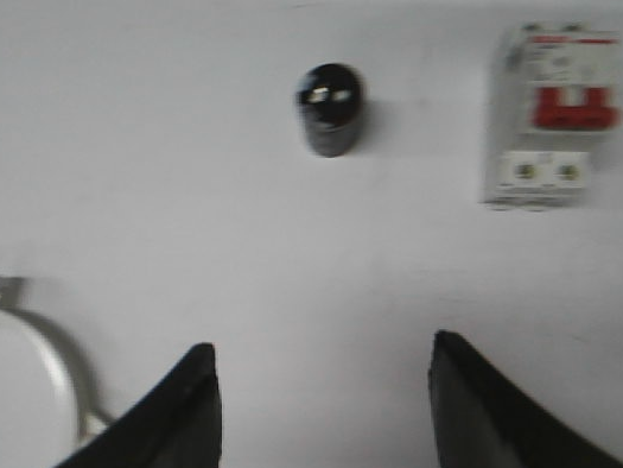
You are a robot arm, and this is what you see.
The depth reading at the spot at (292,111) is 307 mm.
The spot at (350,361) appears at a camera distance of 285 mm.
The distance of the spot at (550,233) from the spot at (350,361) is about 117 mm.
